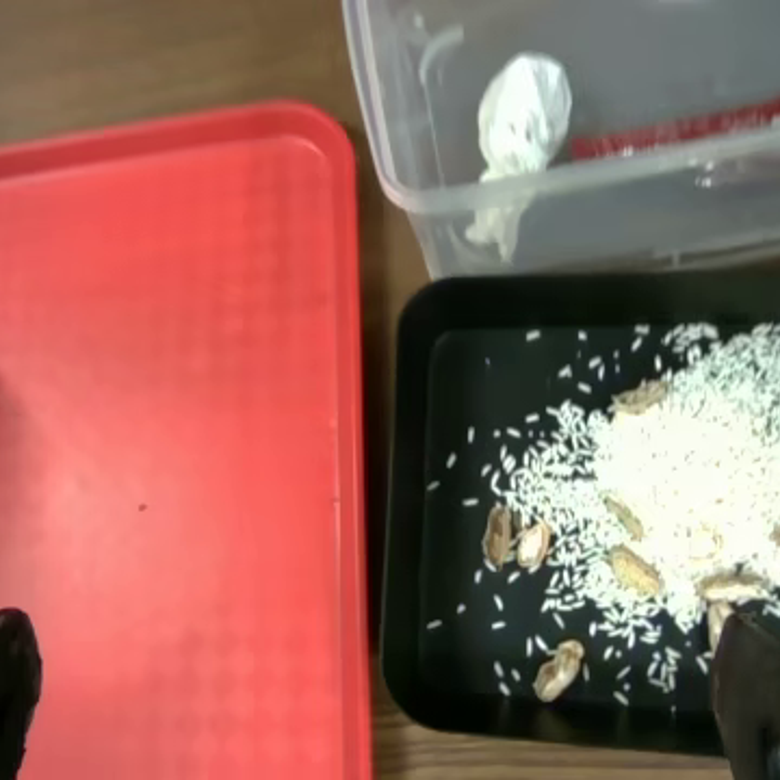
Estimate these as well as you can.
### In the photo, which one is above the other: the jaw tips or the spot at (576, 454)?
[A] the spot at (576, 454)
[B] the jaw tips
A

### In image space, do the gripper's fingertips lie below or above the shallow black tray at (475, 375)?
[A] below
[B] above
A

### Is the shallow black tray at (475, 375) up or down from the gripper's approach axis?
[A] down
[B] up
A

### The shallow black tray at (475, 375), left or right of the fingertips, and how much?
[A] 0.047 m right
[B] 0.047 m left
A

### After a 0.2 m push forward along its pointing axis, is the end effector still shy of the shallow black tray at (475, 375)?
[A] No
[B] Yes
B

